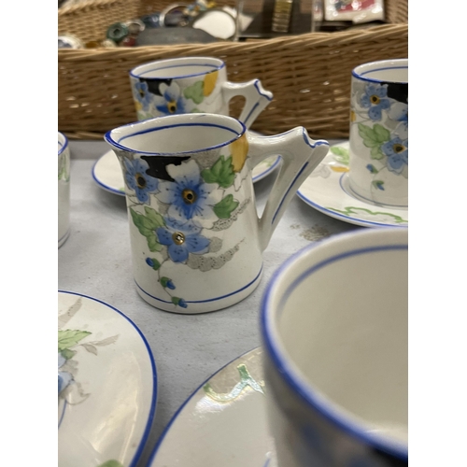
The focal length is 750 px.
I want to know how far the teacup rim @ (x=295, y=373) is from the saucer with blue rim @ (x=342, y=197). In centimetres, please. Number only. 17.8
Of the cream jug @ (x=204, y=205) and the teacup rim @ (x=295, y=373), which has the smaller depth? teacup rim
I'm trying to figure out if the white saucer @ (x=117, y=182) or the point at (x=115, y=379) is closer to the camera. Which? point at (x=115, y=379)
From where this photo was taken, how far away is the white teacup @ (x=380, y=132) (centimetres)? Number only. 33.8
distance camera the saucer with blue rim @ (x=342, y=197)
In centimetres, please. Number only. 35.5
Which one's further back, the point at (x=341, y=96) or the point at (x=224, y=283)? point at (x=341, y=96)
